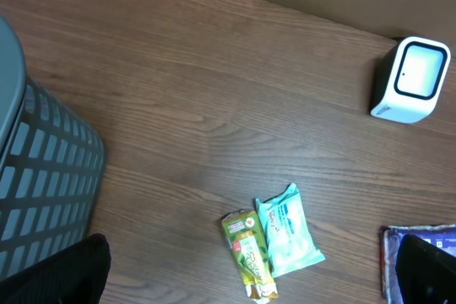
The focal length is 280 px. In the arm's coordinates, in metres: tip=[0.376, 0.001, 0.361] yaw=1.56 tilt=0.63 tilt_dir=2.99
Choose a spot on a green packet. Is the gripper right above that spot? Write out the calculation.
Green packet: pixel (241, 223)
Where the gripper would land: (224, 210)
Error right in the image ≈ 0.025 m
Error up in the image ≈ -0.018 m
Image right, in the arm's axes = (cos(yaw), sin(yaw)) = (cos(1.56), sin(1.56)) = (0.011, 1.000)
Image up, in the arm's axes = (-sin(yaw), cos(yaw)) = (-1.000, 0.011)
Move = error right × image right + error up × image up = 0.025 × (0.011, 1.000) + (-0.018) × (-1.000, 0.011) = (0.018, 0.025) m
Target = tip + move = (0.376, 0.001) + (0.018, 0.025) = (0.394, 0.026) m
Length of the move = √(0.018² + 0.025²) = 0.031 m
Lined up (within 0.02 m)? 0.031 ≥ 0.02, so no
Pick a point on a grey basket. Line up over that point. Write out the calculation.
Grey basket: pixel (41, 153)
Where the gripper would land: (224, 210)
Error right in the image ≈ -0.175 m
Error up in the image ≈ 0.057 m
Image right, in the arm's axes = (cos(yaw), sin(yaw)) = (cos(1.56), sin(1.56)) = (0.011, 1.000)
Image up, in the arm's axes = (-sin(yaw), cos(yaw)) = (-1.000, 0.011)
Move = error right × image right + error up × image up = -0.175 × (0.011, 1.000) + 0.057 × (-1.000, 0.011) = (-0.059, -0.174) m
Target = tip + move = (0.376, 0.001) + (-0.059, -0.174) = (0.317, -0.173) m
Length of the move = √((-0.059)² + (-0.174)²) = 0.184 m
Lined up before moving (within 0.02 m)? 0.184 ≥ 0.02, so no
